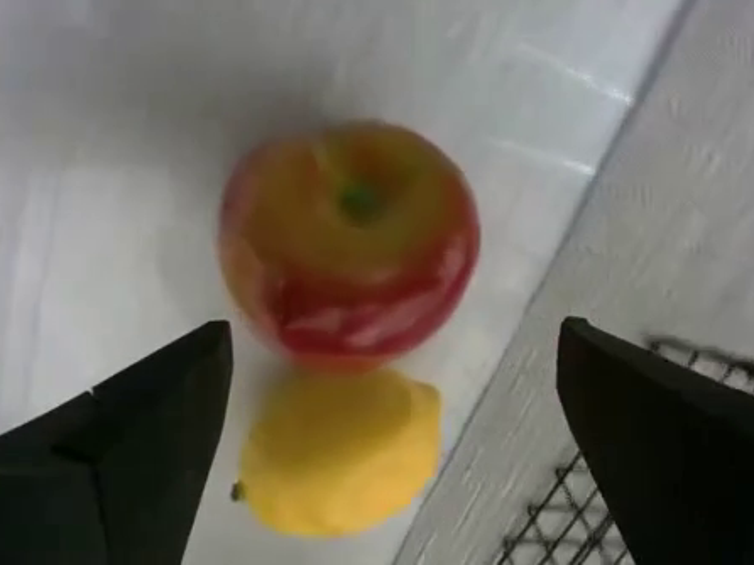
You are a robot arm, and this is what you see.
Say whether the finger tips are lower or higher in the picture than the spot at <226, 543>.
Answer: higher
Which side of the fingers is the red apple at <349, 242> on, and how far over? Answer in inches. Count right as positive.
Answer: -0.5
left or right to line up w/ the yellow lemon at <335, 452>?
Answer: left
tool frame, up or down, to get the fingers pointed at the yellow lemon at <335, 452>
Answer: down
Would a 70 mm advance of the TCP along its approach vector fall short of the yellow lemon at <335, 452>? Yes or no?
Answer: no
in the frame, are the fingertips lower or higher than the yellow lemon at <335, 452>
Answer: higher
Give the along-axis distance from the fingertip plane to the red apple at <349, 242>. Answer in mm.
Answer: 17
